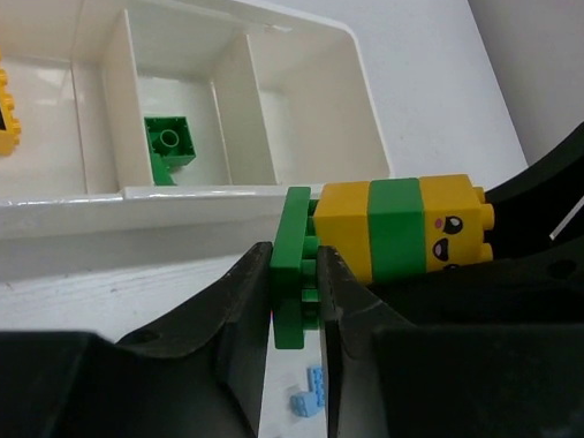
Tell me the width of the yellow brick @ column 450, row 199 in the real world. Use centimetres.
2.3
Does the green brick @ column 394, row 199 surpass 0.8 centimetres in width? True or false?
true
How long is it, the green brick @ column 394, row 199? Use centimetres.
3.8
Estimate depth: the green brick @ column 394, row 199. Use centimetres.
16.3
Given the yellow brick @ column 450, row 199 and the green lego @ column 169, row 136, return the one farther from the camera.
green lego
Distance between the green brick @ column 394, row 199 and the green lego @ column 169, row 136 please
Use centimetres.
21.0
